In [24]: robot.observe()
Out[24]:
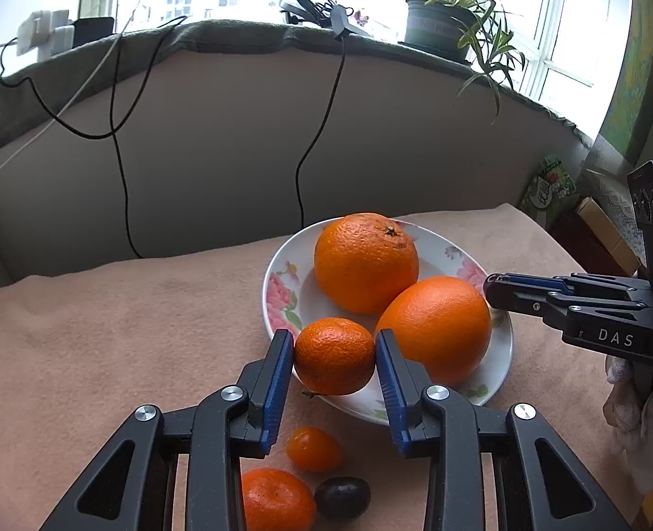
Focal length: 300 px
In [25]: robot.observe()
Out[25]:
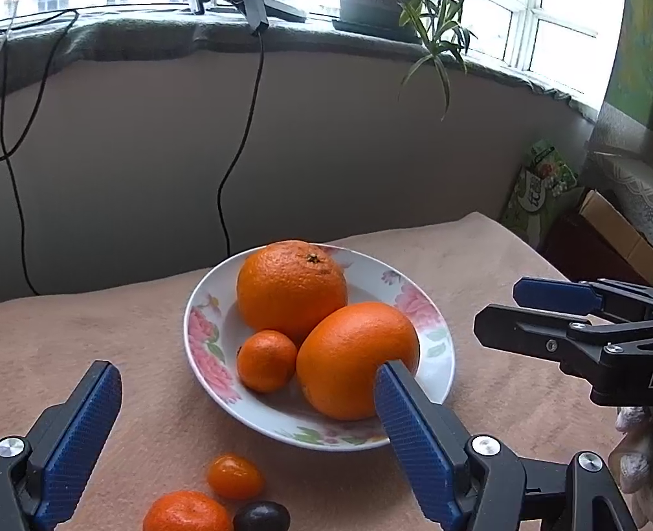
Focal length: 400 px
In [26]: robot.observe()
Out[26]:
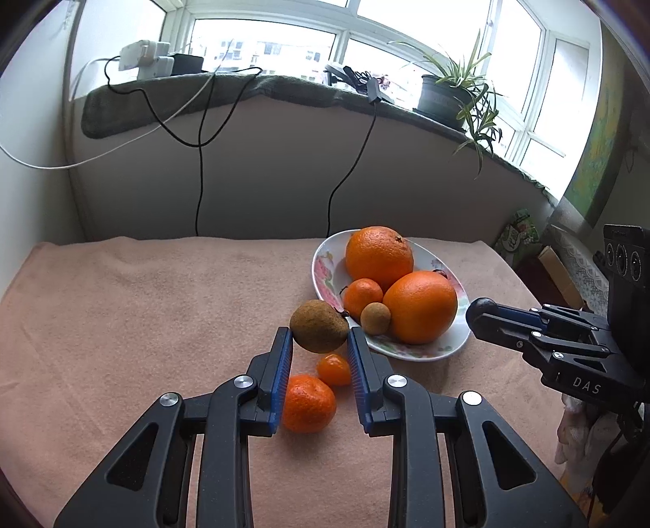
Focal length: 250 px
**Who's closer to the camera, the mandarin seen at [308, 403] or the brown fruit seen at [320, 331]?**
That would be the brown fruit.

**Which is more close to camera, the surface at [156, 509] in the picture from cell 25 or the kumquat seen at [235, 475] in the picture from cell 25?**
The surface at [156, 509] in the picture from cell 25 is the nearer one.

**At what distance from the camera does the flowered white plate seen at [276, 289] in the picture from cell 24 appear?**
7 inches.

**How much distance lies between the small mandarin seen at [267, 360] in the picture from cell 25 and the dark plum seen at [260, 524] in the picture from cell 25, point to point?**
It comes to 4 inches.

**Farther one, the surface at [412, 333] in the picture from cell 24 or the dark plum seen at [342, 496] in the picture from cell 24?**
The surface at [412, 333] in the picture from cell 24 is farther.

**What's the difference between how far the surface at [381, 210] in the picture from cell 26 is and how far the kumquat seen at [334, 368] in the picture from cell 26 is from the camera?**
The surface at [381, 210] in the picture from cell 26 is 13 inches farther back.

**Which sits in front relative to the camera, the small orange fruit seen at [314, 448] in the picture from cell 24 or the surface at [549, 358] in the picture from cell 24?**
The small orange fruit seen at [314, 448] in the picture from cell 24.

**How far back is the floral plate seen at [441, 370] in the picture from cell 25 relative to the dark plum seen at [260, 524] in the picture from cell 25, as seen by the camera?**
The gap is 4 inches.

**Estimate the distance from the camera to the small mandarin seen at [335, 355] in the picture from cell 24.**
Estimated at 4 inches.

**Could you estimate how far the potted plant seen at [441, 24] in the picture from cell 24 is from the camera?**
13 inches from the camera.

